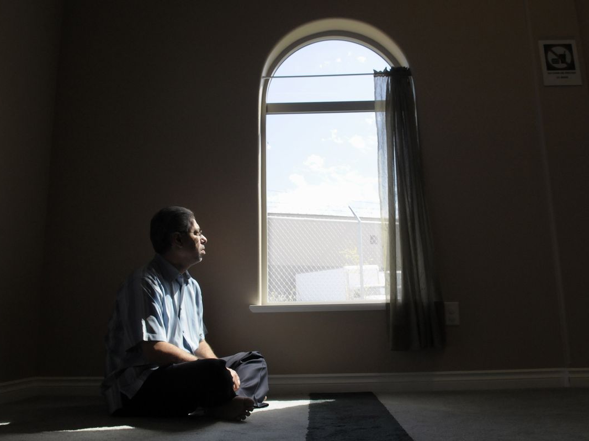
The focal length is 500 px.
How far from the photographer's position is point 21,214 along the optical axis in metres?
2.83

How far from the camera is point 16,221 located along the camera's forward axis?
9.11 ft

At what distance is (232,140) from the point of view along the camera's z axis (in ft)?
10.3

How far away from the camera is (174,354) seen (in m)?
2.06

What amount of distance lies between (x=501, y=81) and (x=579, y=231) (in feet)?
3.38

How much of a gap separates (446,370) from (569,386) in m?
0.67

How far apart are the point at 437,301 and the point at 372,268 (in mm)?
456

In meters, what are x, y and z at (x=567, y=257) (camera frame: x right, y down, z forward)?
(1.59, 0.22, 2.93)

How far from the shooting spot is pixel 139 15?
10.8 ft

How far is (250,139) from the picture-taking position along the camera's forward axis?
3122 mm

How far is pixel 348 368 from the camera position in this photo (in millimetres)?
2881

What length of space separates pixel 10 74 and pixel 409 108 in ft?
7.59

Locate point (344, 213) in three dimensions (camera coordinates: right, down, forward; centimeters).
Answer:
(32, -4, 325)

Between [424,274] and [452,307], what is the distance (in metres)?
0.26

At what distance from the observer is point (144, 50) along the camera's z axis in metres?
3.25

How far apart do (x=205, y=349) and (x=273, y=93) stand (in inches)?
69.2

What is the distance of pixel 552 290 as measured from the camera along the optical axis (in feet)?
9.62

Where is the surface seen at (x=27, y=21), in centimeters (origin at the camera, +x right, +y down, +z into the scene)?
(-156, -117, 292)
